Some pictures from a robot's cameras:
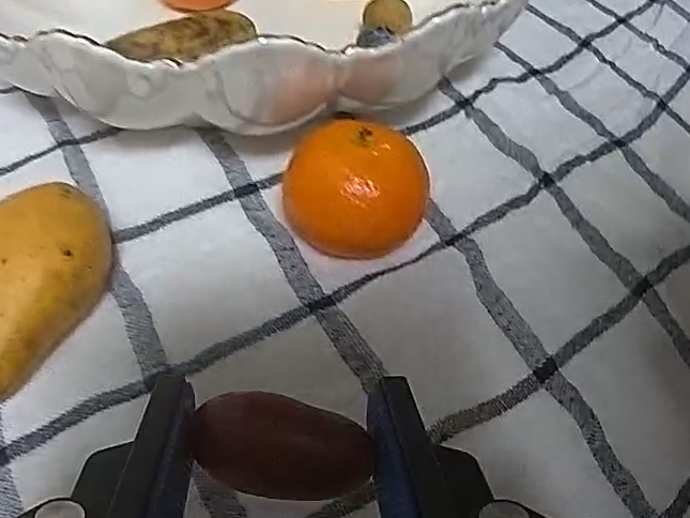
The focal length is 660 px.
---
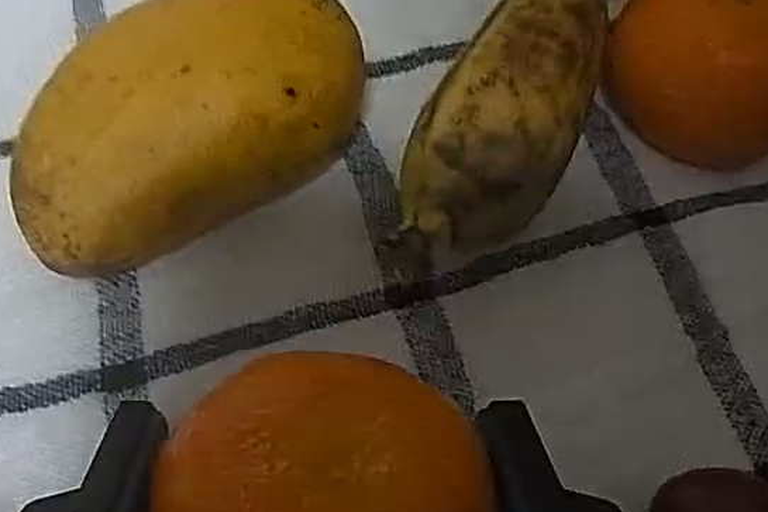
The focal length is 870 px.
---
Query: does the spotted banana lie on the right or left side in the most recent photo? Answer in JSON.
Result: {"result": "right"}
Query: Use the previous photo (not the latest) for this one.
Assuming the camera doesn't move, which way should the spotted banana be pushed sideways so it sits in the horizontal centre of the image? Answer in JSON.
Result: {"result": "right"}
